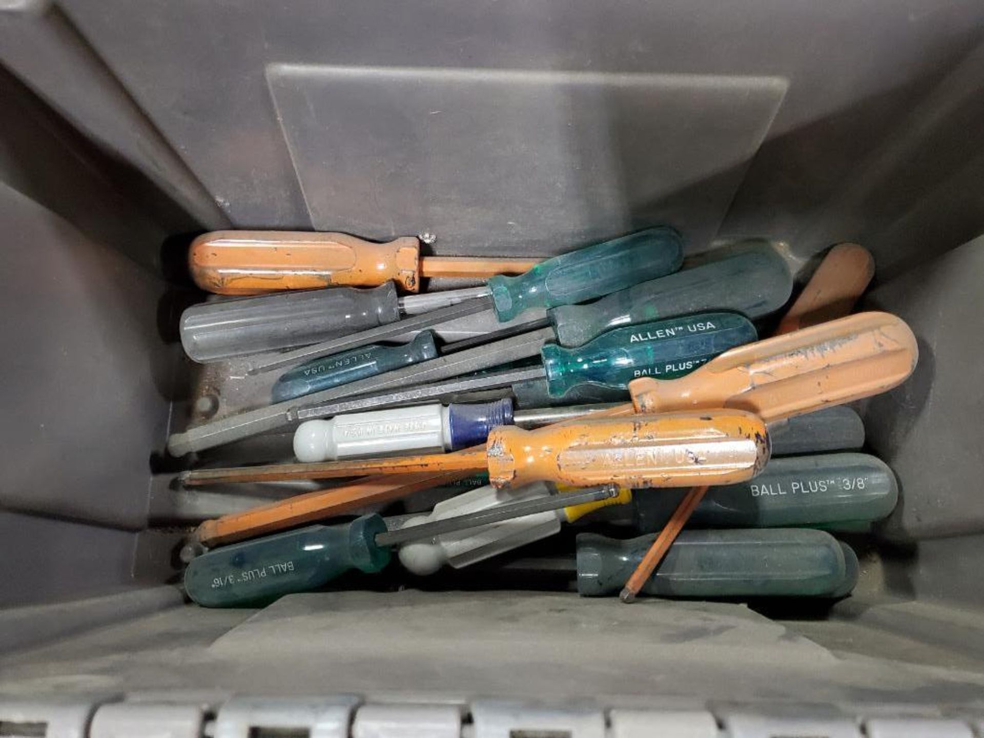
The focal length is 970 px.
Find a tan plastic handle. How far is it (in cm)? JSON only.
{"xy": [794, 370], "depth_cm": 34.9}
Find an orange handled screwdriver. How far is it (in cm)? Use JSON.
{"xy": [710, 392], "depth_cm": 35.6}
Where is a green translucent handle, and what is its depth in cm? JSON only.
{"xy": [718, 564], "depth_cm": 39.6}
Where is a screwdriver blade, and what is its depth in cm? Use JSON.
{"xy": [356, 389], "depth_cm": 42.9}
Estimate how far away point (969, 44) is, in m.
0.329
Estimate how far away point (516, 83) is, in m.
0.350
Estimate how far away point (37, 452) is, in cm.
38.0
